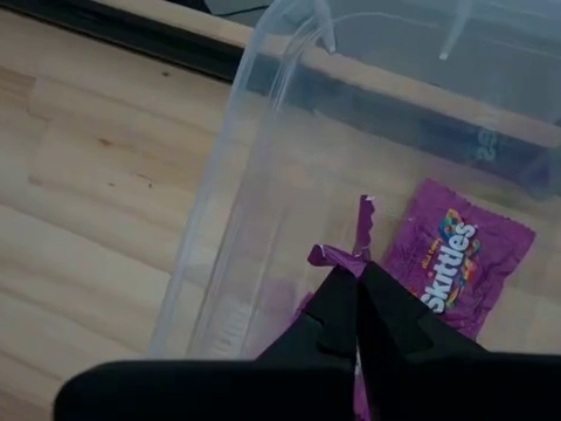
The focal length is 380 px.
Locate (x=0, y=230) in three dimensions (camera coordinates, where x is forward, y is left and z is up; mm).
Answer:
(279, 195, -14)

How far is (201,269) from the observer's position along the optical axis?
9.96 inches

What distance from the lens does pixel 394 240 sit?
228 millimetres

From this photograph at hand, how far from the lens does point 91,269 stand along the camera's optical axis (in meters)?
0.266

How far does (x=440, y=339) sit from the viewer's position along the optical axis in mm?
61

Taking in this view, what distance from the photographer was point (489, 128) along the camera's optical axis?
0.217 m

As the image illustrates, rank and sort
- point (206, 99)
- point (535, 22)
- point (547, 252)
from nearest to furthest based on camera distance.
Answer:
point (535, 22) < point (547, 252) < point (206, 99)

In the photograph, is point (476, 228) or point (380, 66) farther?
point (380, 66)

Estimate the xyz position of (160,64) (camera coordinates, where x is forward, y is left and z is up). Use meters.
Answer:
(0.266, 0.081, 0.099)

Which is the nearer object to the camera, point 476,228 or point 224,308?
point 476,228

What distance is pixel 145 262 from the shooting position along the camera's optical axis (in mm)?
260

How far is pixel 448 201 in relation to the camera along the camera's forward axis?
22.3 cm

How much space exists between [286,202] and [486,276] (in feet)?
0.420

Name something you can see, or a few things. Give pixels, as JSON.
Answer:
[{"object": "purple packet", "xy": [365, 222]}]

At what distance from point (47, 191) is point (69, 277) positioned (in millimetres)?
62

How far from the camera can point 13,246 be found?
0.277 meters

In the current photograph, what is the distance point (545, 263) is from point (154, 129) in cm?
26.3

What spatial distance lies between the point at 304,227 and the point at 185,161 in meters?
0.091
